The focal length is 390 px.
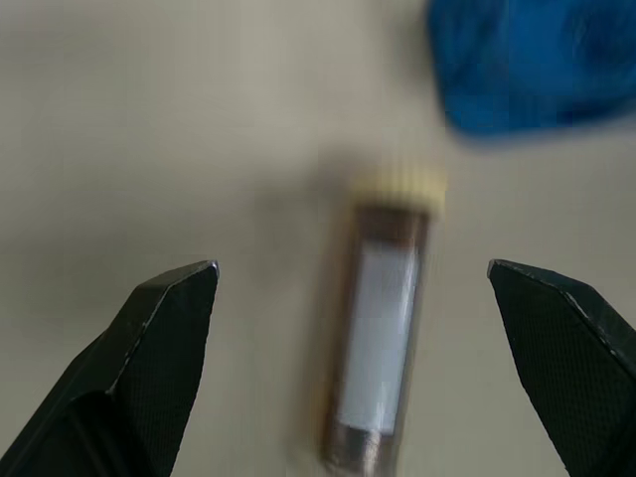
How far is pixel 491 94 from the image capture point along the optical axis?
15.9 centimetres

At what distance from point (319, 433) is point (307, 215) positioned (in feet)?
0.254

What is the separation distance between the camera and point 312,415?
0.140 m

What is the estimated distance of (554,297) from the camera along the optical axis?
74 millimetres

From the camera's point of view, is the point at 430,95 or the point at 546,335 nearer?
the point at 546,335

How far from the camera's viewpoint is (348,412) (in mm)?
126

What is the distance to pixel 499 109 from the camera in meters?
0.159

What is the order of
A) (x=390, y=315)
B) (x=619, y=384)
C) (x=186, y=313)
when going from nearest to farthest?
1. (x=619, y=384)
2. (x=186, y=313)
3. (x=390, y=315)

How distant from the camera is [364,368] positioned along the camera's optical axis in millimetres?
127

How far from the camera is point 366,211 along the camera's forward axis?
0.438 ft

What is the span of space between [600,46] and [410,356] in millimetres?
122

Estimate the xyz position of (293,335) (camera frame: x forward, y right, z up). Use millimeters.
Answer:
(143, -9, -35)

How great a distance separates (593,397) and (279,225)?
0.356 ft

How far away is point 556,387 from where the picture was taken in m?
0.073

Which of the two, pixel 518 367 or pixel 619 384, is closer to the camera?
pixel 619 384

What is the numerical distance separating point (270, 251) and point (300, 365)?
0.140 ft

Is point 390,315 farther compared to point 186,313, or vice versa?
point 390,315

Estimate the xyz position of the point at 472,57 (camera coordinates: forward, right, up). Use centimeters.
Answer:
(15.3, 6.0, 7.2)

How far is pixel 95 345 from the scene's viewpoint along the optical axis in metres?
0.063

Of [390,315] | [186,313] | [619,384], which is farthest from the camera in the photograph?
[390,315]

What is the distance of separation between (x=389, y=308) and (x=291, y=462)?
64 millimetres

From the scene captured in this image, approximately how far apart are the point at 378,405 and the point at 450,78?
0.423 ft

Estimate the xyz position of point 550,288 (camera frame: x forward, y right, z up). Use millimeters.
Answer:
(75, 45, -9)
